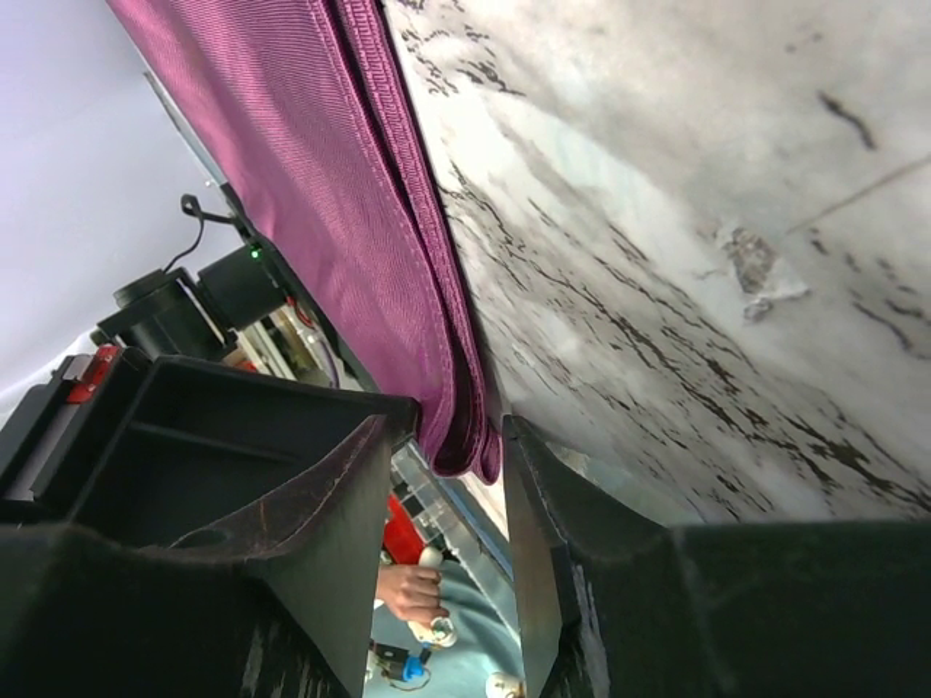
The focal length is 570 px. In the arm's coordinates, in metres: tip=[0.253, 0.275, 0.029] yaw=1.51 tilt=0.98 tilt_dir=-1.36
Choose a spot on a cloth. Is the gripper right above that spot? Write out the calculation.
Cloth: at (288, 90)
Spot straight below the gripper: (467, 412)
Gap right in the image ≈ -0.077 m
Gap up in the image ≈ 0.048 m
Image right, in the arm's axes = (cos(yaw), sin(yaw)) = (cos(1.51), sin(1.51)) = (0.061, 0.998)
Image up, in the arm's axes = (-sin(yaw), cos(yaw)) = (-0.998, 0.061)
Move = gap right × image right + gap up × image up = -0.077 × (0.061, 0.998) + 0.048 × (-0.998, 0.061) = (-0.053, -0.074) m
Goal = tip + move = (0.253, 0.275) + (-0.053, -0.074) = (0.200, 0.201) m
Length of the move = √((-0.053)² + (-0.074)²) = 0.091 m
Lined up (within 0.02 m)? 0.091 ≥ 0.02, so no
